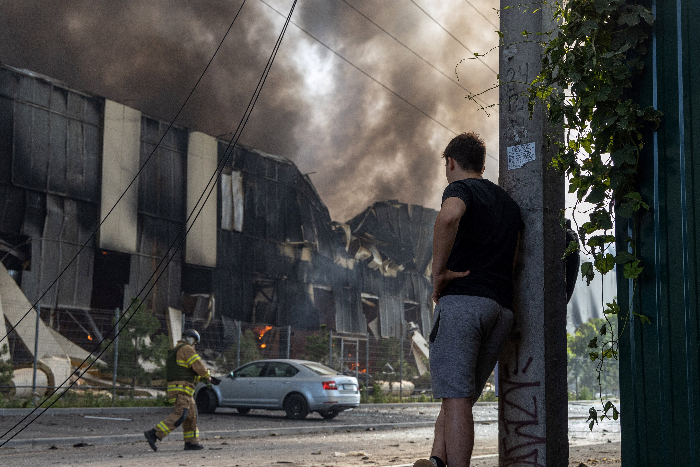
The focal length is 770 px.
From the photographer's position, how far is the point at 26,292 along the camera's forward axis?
2550cm

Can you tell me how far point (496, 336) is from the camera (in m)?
3.78

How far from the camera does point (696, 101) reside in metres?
3.42

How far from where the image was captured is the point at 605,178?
3611mm

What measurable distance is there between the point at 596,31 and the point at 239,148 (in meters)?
31.3

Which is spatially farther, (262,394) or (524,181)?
(262,394)

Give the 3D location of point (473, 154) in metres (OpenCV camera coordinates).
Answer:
(0.66, -0.42, 4.06)

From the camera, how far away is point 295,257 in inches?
1425

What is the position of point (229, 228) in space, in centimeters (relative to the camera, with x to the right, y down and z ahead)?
(-509, -23, 3286)

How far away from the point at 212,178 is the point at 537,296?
6.25 meters

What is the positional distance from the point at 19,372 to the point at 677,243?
67.7 ft

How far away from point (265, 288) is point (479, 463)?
27765 mm

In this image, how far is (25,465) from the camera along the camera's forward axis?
8.52 meters

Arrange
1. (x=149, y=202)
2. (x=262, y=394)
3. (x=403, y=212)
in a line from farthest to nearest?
(x=403, y=212), (x=149, y=202), (x=262, y=394)

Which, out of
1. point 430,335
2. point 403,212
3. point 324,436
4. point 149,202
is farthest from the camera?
point 403,212

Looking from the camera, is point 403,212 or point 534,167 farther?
point 403,212

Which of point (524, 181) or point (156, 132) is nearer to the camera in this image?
point (524, 181)

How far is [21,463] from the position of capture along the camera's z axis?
8777 mm

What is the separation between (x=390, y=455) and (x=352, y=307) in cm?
2950

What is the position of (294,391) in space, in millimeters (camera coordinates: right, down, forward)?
(-1276, 3647, 17777)

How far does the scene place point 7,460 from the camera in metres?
9.19

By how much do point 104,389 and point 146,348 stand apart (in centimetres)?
185

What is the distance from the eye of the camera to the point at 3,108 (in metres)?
25.8
